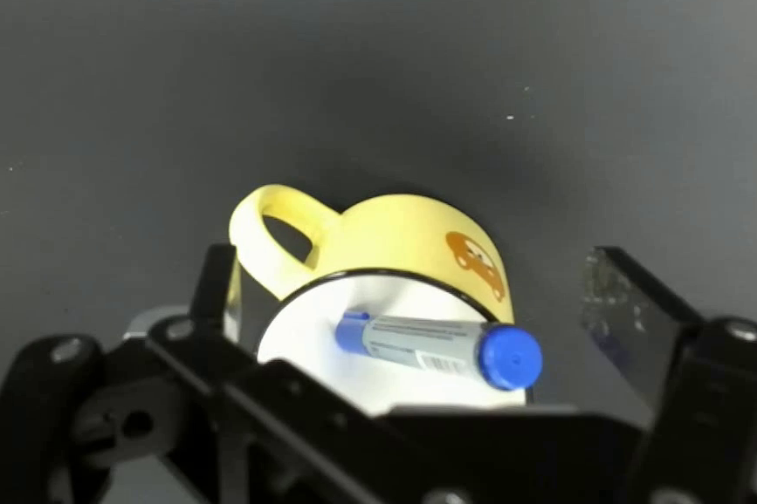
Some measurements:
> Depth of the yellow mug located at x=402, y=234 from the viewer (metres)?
0.233 metres
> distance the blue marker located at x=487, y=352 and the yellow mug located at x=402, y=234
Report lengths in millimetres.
65 millimetres
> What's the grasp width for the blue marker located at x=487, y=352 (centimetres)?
1.6 centimetres
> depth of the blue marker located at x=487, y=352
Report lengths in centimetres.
17.6 centimetres
